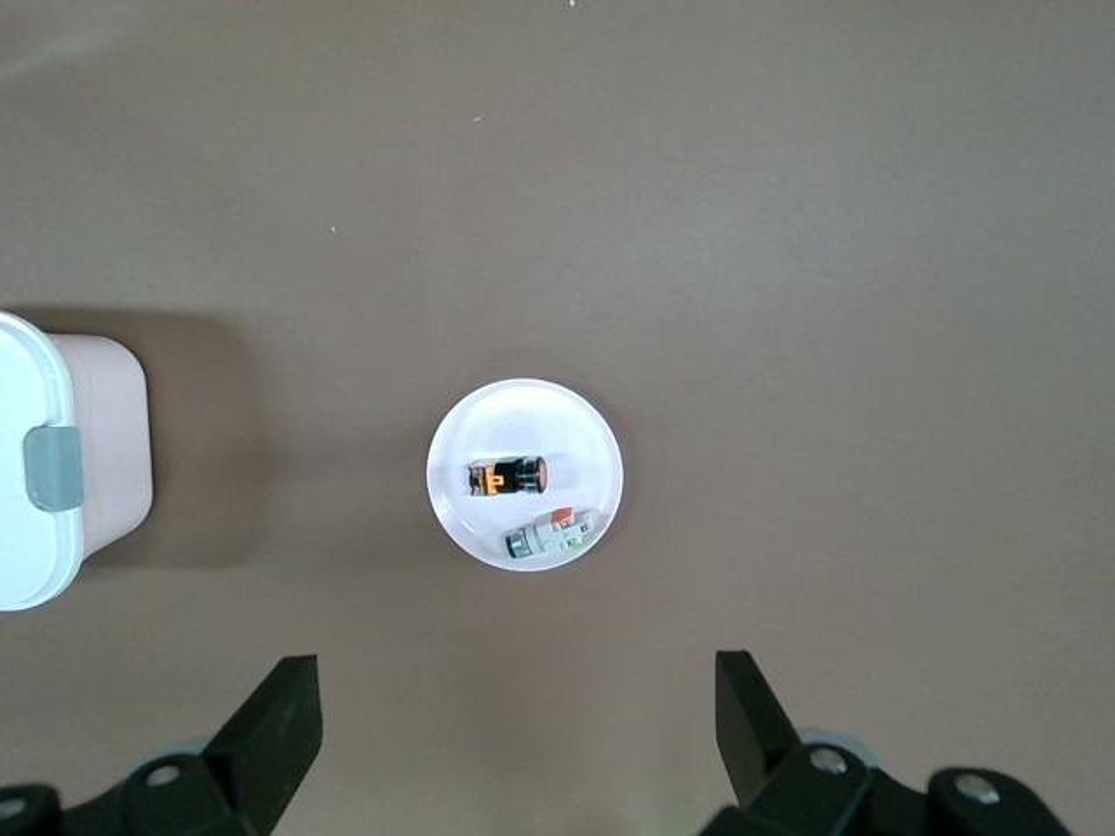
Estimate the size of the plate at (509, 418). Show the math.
Actual span ~ 18.5 cm
Edge pixels: (427, 474), (622, 474)
Span in pixels = 622 - 427 = 195 px
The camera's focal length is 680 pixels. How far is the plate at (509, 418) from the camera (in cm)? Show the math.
Distance from the camera = focal length * actual span / span in pixels = 680 * 18.5 / 195 = 64.5 cm
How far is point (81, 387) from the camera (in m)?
0.55
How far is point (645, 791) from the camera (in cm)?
69.1
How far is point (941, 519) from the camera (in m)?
0.64
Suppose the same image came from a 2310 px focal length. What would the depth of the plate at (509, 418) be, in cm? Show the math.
Distance from the camera = focal length * actual span / span in pixels = 2310 * 18.5 / 195 = 219.2 cm
